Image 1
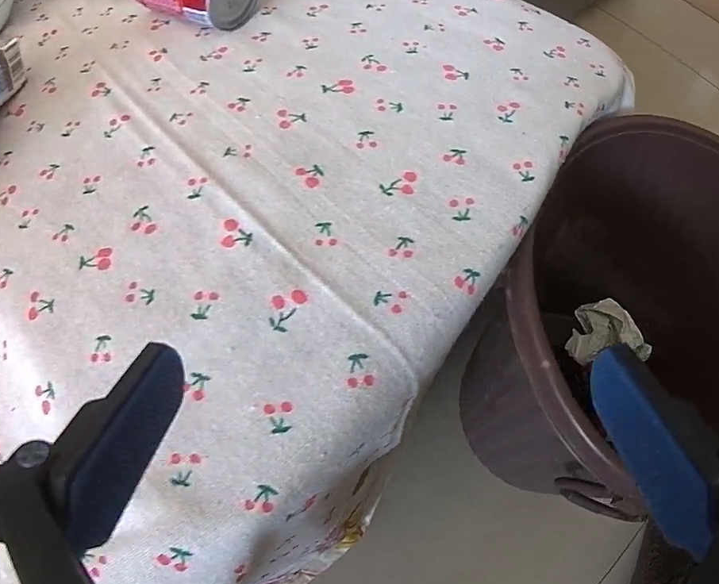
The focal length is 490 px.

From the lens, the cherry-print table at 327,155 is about 219 millimeters away.
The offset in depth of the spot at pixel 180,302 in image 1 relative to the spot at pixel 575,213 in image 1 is -159 millimeters.
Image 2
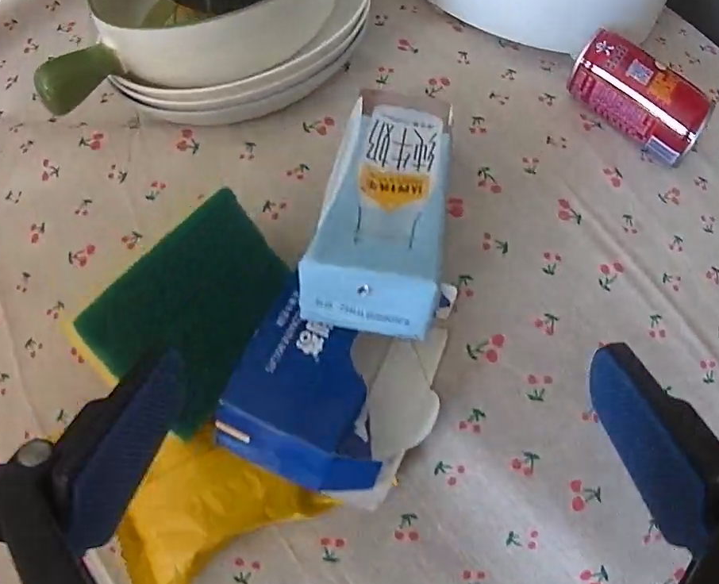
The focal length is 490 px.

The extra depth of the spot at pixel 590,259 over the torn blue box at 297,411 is 54 millimeters.
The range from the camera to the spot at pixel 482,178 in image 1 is 213 millimeters.
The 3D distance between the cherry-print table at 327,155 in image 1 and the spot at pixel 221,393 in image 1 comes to 117 millimeters.
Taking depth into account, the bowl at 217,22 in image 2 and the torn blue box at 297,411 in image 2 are 169 millimeters apart.
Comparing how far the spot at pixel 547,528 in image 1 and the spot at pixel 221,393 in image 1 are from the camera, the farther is the spot at pixel 547,528 in image 1.
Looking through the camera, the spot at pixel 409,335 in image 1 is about 180 millimeters away.
